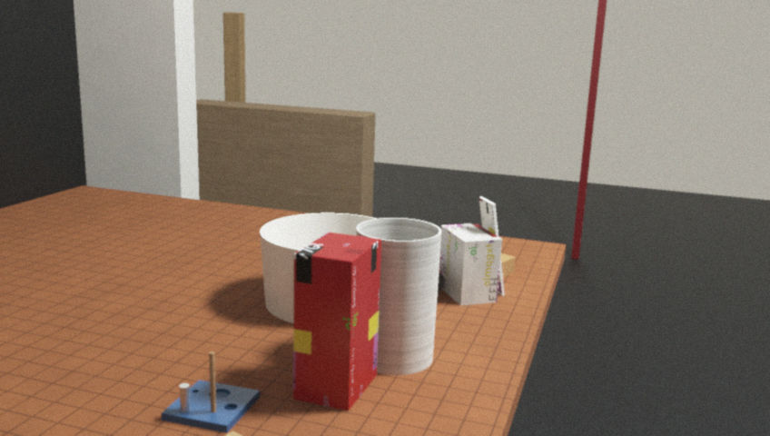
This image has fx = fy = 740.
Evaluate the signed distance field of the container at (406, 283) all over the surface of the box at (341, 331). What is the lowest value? 6 mm
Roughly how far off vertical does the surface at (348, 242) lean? 90 degrees
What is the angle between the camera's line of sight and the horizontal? 15 degrees
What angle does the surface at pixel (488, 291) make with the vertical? 0 degrees
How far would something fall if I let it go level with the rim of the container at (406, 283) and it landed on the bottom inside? 149 mm
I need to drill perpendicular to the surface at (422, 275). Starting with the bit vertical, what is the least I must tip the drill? 89 degrees
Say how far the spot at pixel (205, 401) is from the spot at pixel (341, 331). 152 mm
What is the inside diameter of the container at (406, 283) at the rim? 89 mm
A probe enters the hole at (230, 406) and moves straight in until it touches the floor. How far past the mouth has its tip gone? 4 mm
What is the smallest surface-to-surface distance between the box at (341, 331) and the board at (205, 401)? 34 mm
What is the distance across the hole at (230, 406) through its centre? 13 mm
